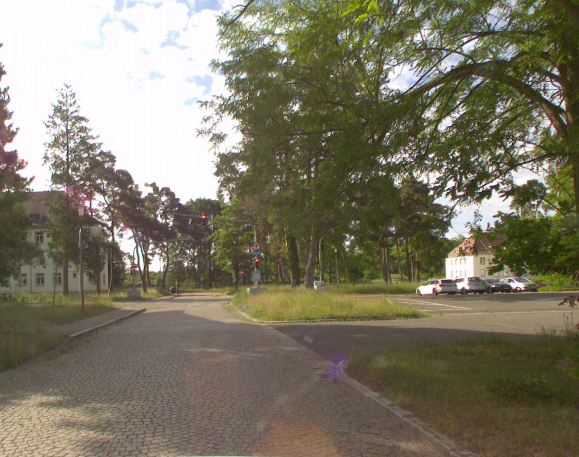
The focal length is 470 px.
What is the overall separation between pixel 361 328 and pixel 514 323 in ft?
16.3

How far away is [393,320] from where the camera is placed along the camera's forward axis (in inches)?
723

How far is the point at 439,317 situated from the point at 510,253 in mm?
15559

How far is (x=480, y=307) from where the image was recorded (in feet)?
79.7

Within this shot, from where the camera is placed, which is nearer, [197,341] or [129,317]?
[197,341]

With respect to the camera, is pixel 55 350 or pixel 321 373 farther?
pixel 55 350

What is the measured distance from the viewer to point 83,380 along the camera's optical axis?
703cm

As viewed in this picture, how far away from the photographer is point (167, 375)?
7.45 m

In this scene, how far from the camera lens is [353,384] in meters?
7.01

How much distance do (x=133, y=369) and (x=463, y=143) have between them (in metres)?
6.15

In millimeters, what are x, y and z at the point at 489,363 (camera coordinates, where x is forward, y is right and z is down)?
(7595, 2933, 2047)

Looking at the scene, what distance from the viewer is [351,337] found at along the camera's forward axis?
12708mm

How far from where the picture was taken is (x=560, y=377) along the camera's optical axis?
656cm

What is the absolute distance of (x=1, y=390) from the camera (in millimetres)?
6427

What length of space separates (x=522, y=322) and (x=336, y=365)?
10126 mm

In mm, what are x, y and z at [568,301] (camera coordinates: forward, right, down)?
(4903, 2529, 703)

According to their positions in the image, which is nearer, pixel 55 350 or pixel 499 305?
pixel 55 350

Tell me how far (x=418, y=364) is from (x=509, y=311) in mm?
17527

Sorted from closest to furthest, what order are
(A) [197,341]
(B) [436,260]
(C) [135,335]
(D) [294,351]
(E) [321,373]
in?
(E) [321,373]
(B) [436,260]
(D) [294,351]
(A) [197,341]
(C) [135,335]

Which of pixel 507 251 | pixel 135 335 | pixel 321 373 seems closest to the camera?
pixel 507 251

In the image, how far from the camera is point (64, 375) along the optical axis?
7465 mm

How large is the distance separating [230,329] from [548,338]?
8701mm

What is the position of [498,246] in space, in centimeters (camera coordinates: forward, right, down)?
(444, 174, 18)
